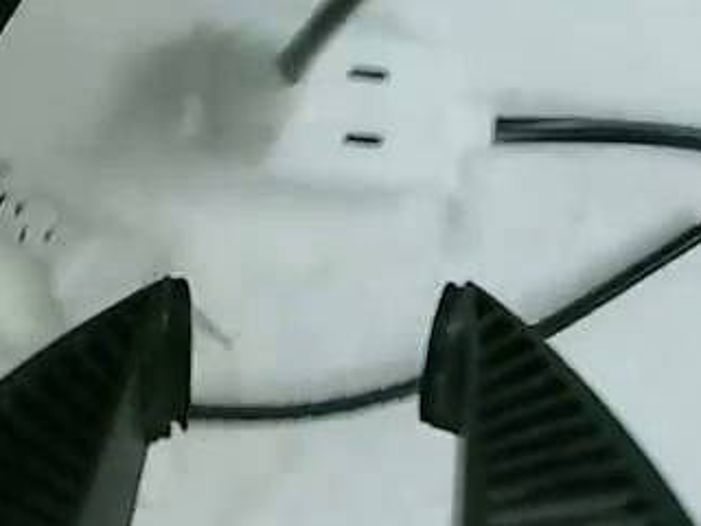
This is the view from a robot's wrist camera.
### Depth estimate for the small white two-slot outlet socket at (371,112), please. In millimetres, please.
Roughly 193 mm

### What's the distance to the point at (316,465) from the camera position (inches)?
Roughly 7.6 in

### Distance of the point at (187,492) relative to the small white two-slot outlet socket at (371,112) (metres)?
Roughly 0.080 m

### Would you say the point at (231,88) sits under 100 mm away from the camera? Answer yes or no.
No

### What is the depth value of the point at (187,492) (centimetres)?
Roughly 19.0 cm

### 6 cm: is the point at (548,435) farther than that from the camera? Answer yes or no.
Yes

